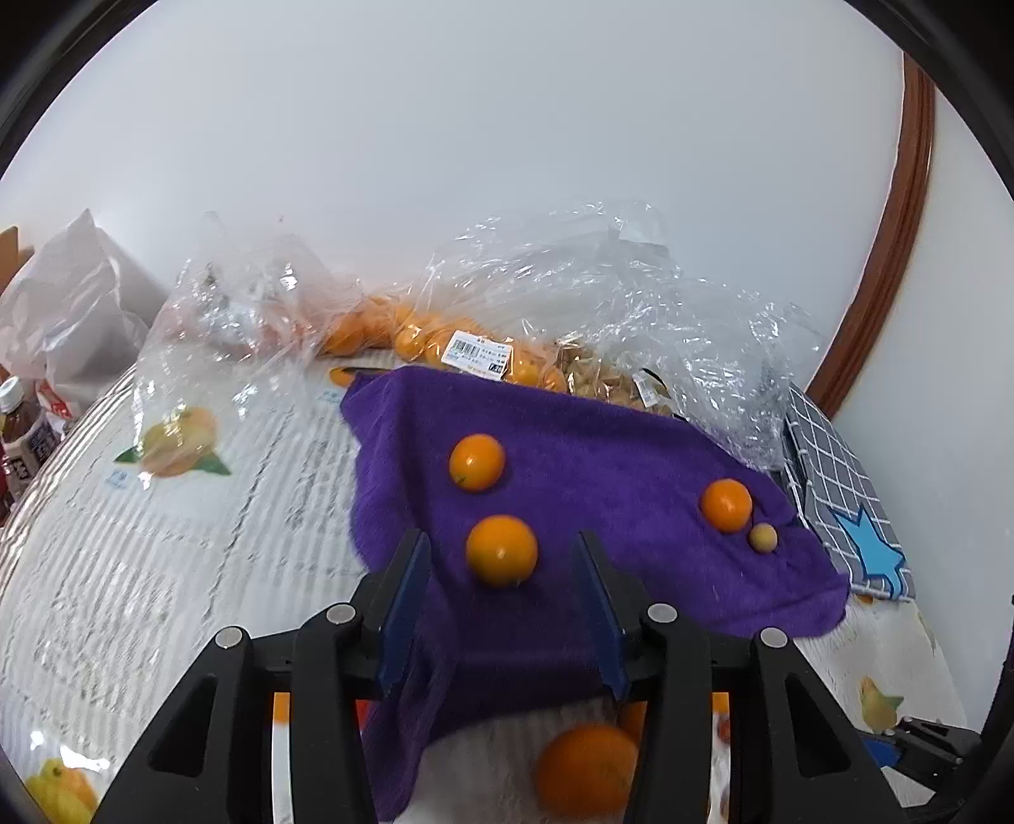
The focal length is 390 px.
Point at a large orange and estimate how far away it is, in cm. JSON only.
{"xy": [501, 547], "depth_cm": 17.1}
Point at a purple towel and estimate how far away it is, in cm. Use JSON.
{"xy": [628, 476], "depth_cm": 29.3}
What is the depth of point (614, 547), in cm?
22.6
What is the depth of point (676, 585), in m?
0.21
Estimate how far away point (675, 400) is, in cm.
34.1
